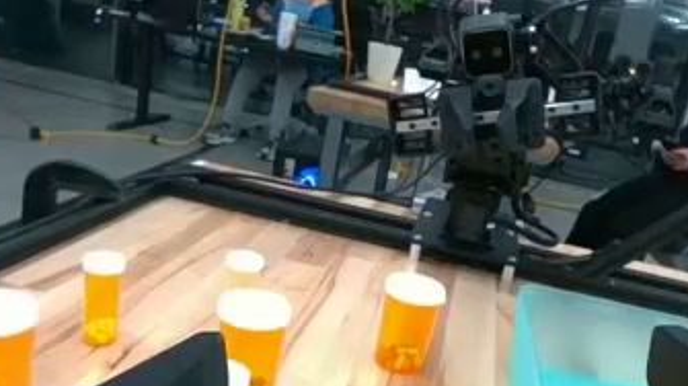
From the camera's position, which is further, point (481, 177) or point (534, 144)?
point (481, 177)

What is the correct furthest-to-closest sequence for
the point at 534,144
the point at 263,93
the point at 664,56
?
1. the point at 263,93
2. the point at 664,56
3. the point at 534,144

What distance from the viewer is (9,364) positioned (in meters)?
0.352

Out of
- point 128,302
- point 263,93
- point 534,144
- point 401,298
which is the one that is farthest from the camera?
point 263,93

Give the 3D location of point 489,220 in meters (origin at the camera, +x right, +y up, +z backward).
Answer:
(0.166, -0.032, -0.751)

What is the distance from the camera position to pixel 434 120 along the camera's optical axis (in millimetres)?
607

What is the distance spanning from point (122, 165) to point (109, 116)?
3.154ft

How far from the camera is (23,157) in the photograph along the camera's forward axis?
369.5 cm

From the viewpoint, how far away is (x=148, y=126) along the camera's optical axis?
4.340m

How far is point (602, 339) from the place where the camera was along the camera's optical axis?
585 millimetres

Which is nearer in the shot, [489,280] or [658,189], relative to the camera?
[489,280]

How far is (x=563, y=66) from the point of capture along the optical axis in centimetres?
58.8

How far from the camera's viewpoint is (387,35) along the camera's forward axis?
2712 mm

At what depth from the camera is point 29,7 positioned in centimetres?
430.6

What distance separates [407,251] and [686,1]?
3489 mm

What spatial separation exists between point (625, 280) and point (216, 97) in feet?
12.157

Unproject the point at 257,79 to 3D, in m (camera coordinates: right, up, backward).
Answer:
(-0.518, 0.684, -4.131)

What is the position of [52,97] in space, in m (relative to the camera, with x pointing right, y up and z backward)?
(-1.969, 0.638, -4.640)

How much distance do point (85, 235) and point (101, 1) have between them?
4.006m

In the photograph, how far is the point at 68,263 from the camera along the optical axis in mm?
571

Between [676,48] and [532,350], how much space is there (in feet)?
12.001

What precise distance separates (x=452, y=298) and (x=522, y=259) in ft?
0.478

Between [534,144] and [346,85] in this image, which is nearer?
[534,144]
